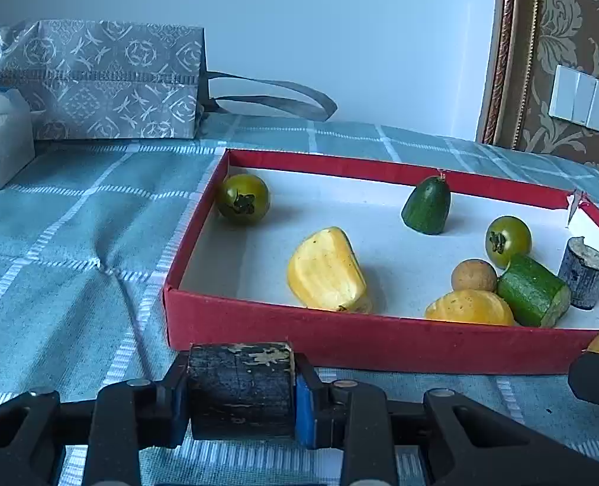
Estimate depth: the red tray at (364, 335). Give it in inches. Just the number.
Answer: 6.8
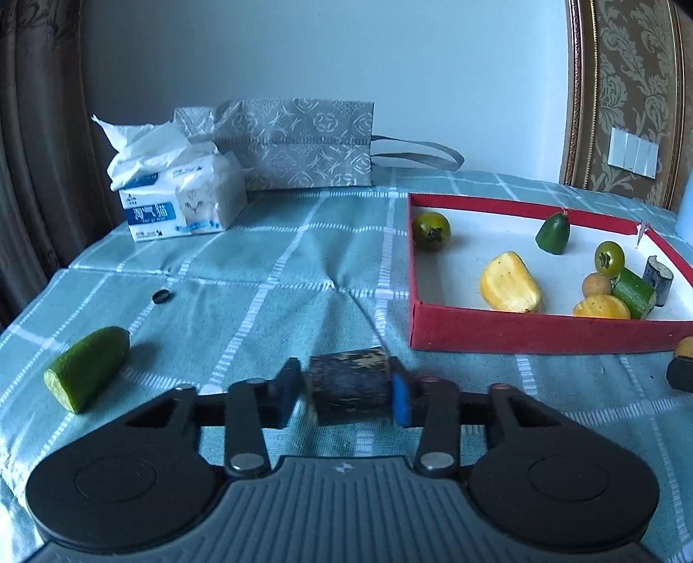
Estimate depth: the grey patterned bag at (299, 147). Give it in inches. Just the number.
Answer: 16.0
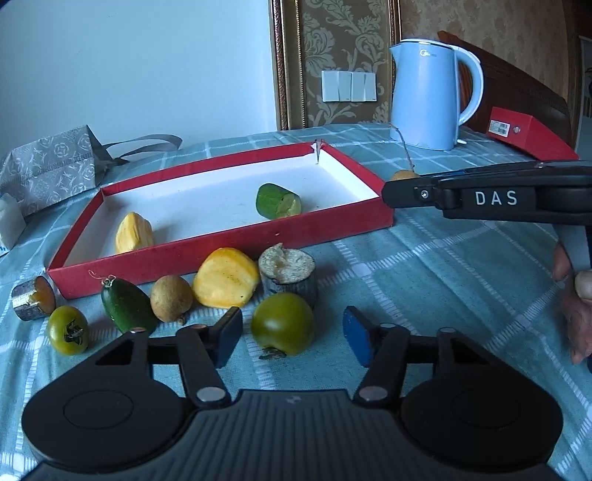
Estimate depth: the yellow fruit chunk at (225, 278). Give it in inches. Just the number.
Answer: 7.0
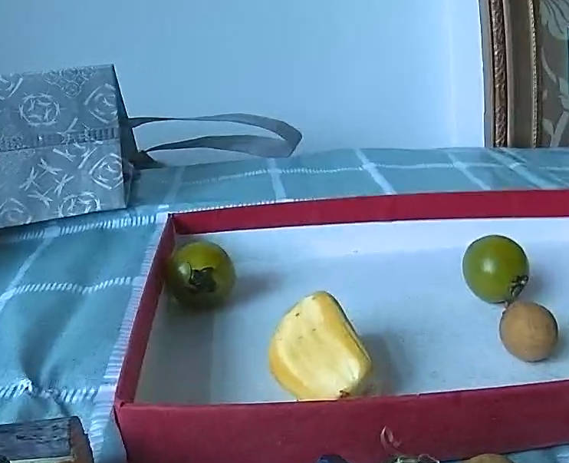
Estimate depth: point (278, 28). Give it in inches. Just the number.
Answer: 27.9
